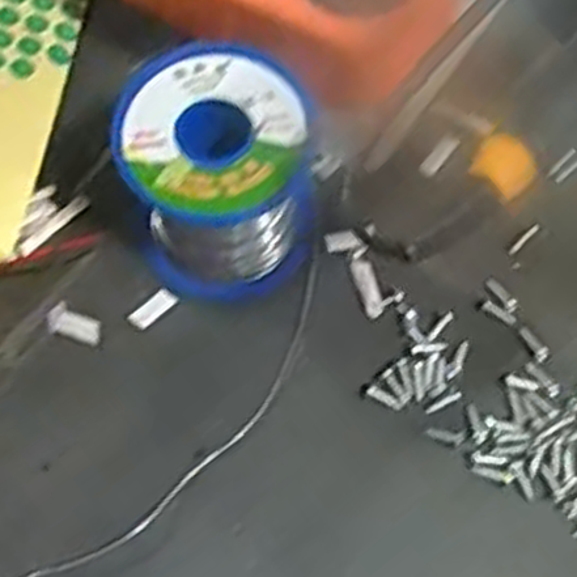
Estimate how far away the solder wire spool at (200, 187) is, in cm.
33.9
